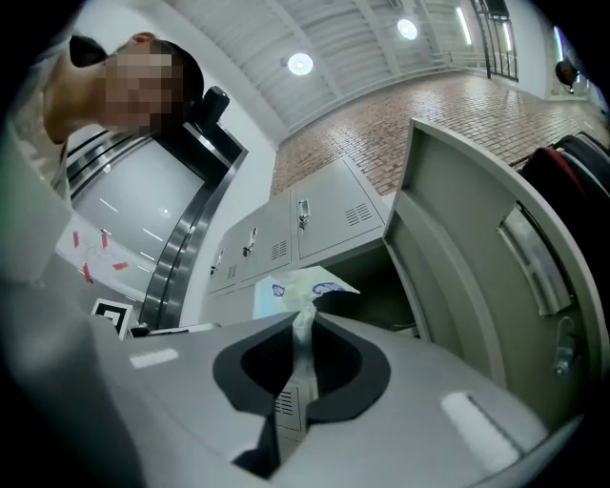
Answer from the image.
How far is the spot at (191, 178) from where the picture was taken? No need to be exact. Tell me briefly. Its depth is about 1.03 meters.
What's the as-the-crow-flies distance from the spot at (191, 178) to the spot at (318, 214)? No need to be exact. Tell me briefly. About 1.31 meters apart.
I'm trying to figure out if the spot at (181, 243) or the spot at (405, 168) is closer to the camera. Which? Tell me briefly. Closer: the spot at (405, 168)
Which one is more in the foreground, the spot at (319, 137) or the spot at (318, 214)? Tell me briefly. The spot at (318, 214) is the nearer one.
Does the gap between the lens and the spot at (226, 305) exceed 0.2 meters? Yes.
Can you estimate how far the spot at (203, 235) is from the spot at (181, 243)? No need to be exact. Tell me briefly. Straight line: 0.23 meters.
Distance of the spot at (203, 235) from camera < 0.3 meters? No.
